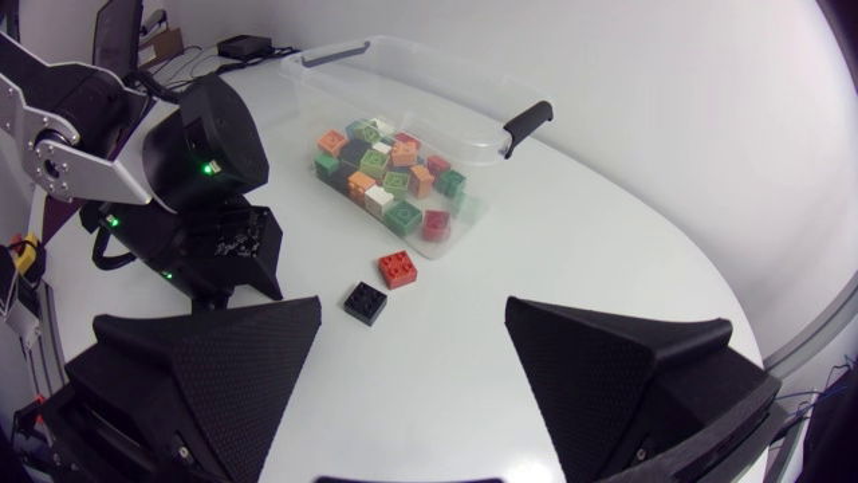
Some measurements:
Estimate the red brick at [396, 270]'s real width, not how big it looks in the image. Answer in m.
approximately 0.037 metres
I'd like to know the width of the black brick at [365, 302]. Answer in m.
approximately 0.034 metres
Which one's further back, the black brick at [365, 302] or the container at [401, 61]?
the container
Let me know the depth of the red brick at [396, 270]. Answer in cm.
approximately 31.5 centimetres
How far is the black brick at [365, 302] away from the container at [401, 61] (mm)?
approximately 337 millimetres
